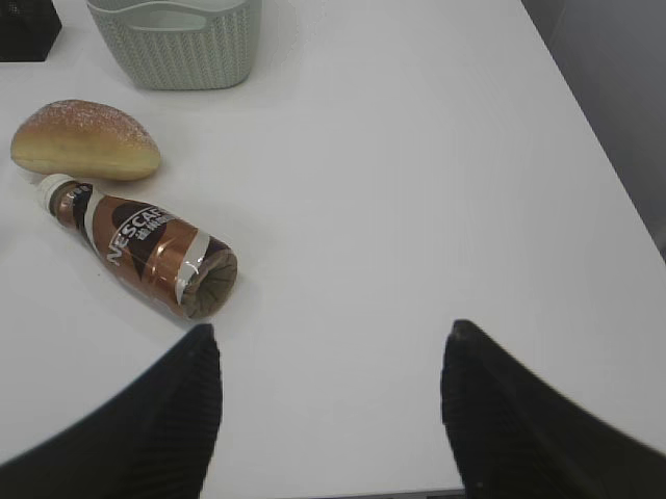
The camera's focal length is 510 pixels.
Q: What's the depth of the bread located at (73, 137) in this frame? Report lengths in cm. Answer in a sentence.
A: Looking through the camera, the bread located at (73, 137) is about 40 centimeters away.
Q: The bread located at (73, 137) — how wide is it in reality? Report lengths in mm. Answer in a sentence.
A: The bread located at (73, 137) is roughly 59 millimeters across.
